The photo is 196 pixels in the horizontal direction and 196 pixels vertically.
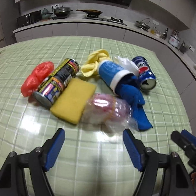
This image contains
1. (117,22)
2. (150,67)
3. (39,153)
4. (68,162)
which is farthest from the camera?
(117,22)

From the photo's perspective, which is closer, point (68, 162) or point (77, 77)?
point (68, 162)

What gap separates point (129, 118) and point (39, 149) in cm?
16.5

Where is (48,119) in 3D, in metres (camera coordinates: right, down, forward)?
(-0.107, 0.044, 0.188)

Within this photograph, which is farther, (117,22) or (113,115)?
(117,22)

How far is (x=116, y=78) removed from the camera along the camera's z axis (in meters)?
0.207

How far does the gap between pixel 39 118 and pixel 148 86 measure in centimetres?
29.8

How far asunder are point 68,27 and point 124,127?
1723 mm

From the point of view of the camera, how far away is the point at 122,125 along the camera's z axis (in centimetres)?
18.2

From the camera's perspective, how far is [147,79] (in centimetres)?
23.9

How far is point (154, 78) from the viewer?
0.234 m

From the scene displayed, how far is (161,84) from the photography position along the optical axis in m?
0.327

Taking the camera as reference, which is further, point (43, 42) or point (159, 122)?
point (43, 42)

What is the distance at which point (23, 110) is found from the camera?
186 millimetres

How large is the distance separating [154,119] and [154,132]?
0.039m

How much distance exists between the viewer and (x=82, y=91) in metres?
0.214

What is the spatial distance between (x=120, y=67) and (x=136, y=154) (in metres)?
0.193

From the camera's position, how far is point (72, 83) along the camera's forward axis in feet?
0.732

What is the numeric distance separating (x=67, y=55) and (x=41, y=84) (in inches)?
8.17

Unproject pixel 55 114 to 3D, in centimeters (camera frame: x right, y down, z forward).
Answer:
(-8.6, 3.3, 18.3)

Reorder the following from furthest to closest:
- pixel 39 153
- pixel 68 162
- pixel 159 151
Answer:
pixel 159 151
pixel 68 162
pixel 39 153

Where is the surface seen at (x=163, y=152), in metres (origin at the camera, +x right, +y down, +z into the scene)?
(0.169, 0.132, 0.176)

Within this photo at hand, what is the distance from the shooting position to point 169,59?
133.1 centimetres
